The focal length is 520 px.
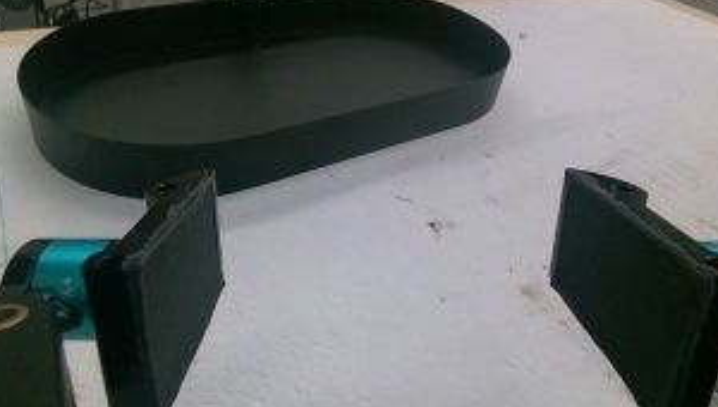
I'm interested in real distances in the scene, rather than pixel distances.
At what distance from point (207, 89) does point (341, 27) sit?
0.134 metres

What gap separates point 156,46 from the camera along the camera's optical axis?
327mm

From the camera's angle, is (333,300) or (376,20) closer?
(333,300)

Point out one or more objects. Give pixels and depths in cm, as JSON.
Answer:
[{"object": "tray", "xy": [262, 80], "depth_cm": 32.9}]

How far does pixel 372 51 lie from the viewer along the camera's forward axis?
0.385 metres

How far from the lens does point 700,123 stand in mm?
367

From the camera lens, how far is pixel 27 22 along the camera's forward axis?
136.9cm

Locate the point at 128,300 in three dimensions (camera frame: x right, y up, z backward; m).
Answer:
(-0.032, -0.013, -0.071)

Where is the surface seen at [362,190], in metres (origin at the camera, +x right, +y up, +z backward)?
(0.002, 0.007, -0.258)

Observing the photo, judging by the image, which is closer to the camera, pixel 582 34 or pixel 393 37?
pixel 393 37

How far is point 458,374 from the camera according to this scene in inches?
7.28

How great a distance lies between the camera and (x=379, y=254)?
0.740ft

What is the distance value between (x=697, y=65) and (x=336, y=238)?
401mm

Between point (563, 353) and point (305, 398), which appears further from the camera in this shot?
point (563, 353)

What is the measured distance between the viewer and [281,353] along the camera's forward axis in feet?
0.597

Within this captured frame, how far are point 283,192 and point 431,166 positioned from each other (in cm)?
8.3

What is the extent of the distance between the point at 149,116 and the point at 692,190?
307 millimetres

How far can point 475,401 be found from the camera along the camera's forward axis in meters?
0.178
